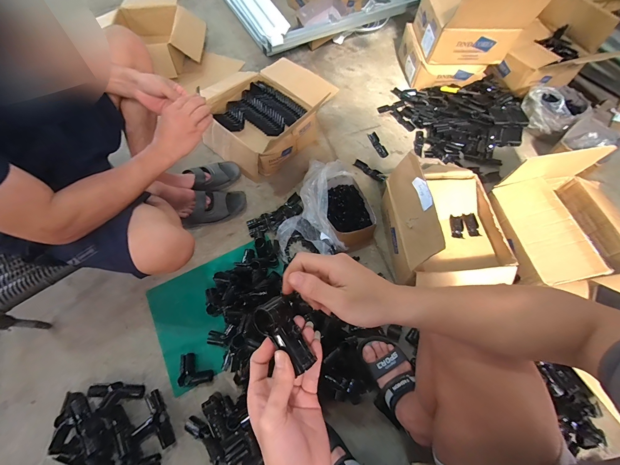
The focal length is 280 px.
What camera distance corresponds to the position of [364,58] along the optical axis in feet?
4.38

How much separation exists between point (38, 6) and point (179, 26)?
0.93 metres

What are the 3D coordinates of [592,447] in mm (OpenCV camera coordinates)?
(649, 494, 651)

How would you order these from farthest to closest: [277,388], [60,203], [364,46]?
1. [364,46]
2. [60,203]
3. [277,388]

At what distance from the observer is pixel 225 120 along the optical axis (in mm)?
1029

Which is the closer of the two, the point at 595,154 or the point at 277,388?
the point at 277,388

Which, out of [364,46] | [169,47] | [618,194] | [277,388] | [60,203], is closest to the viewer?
[277,388]

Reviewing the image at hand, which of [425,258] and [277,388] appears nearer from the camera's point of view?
[277,388]

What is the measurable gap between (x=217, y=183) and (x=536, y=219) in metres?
0.98

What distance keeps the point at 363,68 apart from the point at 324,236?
89.9cm

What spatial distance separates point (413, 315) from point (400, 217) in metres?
0.53

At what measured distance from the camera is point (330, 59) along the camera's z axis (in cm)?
133.9

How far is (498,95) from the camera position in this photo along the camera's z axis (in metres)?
1.12

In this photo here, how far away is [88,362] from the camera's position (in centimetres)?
77.3

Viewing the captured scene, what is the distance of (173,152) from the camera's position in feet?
2.08

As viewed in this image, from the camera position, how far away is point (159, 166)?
0.62 m

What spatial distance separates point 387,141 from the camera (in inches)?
43.46

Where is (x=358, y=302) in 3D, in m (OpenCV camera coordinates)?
(0.050, 0.073, 0.297)

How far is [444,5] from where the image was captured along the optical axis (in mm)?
1011

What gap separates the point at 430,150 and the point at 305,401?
1011 millimetres

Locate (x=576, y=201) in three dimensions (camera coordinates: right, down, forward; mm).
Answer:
(811, -95, 861)

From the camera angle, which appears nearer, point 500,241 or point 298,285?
point 298,285

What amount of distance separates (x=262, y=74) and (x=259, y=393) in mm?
1116
